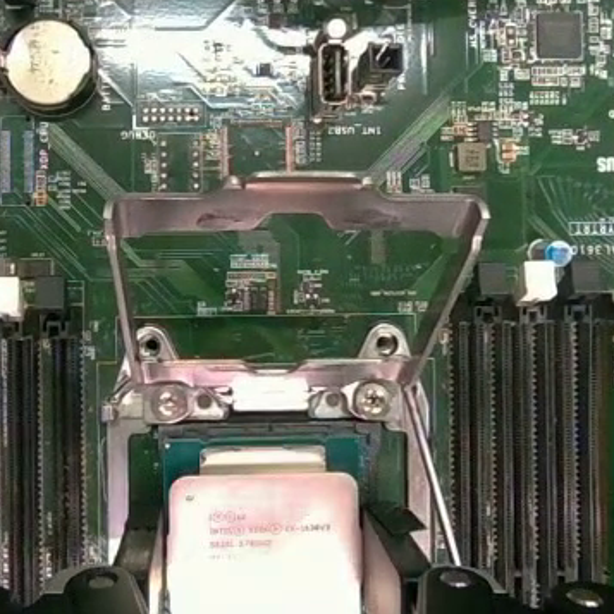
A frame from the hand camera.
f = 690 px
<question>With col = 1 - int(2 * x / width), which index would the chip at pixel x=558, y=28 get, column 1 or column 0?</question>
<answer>column 0</answer>
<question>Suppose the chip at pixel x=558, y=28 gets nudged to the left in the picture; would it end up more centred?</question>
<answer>yes</answer>
